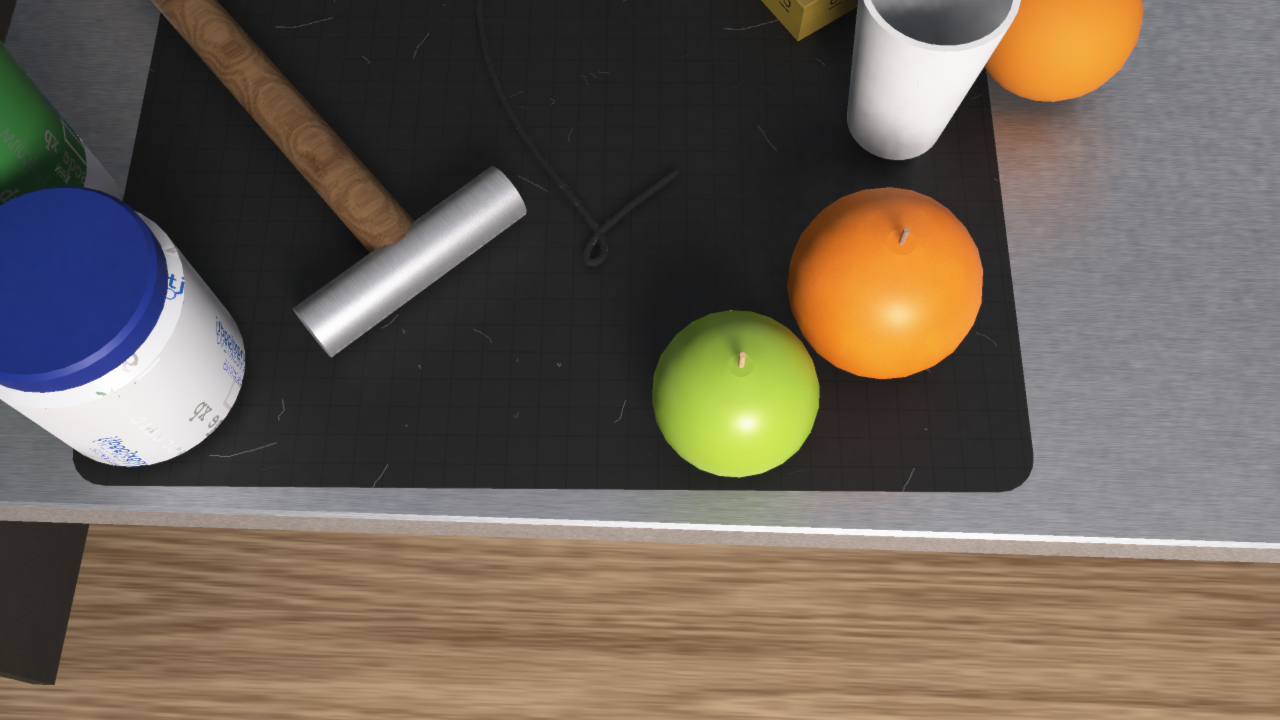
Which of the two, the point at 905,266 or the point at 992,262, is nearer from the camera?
the point at 905,266

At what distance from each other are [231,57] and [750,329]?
0.287 meters

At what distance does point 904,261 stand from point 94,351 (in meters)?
0.303

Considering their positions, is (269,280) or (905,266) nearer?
(905,266)

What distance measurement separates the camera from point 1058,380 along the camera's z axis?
0.519 meters

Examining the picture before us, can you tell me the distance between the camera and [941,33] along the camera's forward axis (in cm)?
53.8

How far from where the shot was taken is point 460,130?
0.569 meters

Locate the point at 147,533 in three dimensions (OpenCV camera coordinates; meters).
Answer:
(-0.485, 0.171, 1.151)

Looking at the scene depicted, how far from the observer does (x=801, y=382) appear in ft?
1.508

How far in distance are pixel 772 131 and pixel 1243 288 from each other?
228mm

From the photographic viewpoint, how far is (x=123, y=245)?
434 millimetres

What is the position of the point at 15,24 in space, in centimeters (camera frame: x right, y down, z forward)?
(-31.8, -17.1, 59.4)

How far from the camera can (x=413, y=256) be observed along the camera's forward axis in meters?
0.515

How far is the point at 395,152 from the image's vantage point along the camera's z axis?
564 mm

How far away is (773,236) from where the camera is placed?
0.546 meters

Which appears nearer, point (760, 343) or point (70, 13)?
point (760, 343)

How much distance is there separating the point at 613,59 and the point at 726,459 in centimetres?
23.1
